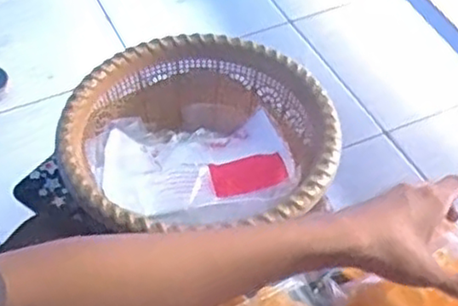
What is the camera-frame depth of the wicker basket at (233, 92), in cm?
72.1
